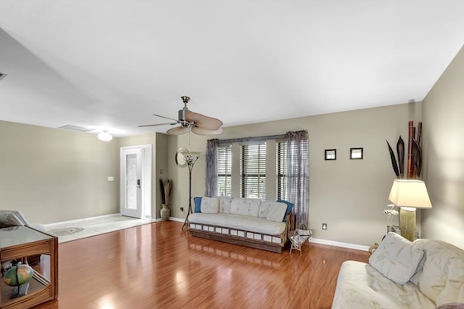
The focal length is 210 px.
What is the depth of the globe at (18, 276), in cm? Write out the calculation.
Opposite edges: (3, 275), (33, 275)
Real span ≈ 29.4 cm
Apparent span = 33 − 3 = 30 px
Distance = focal length × real span / apparent span = 210 × 29.4 / 30 = 205.8 cm
